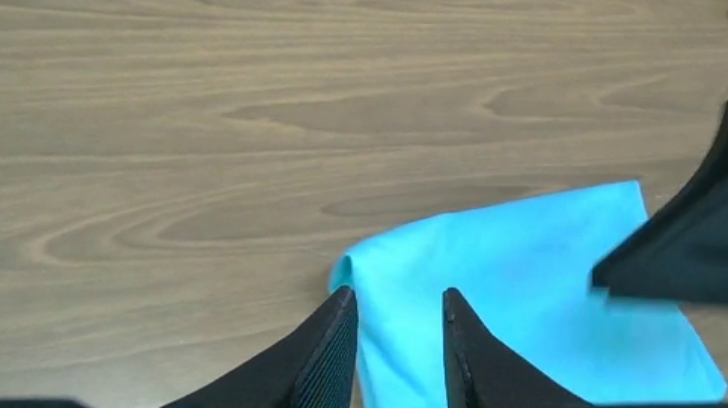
Operator: Does the TCP fall short of the teal cloth at pixel (x=519, y=258) after 3.1 in along its heading? True or false?
Robot: True
Operator: sideways offset the teal cloth at pixel (x=519, y=258) vs gripper
Give it in inches.
Robot: 2.7 to the right
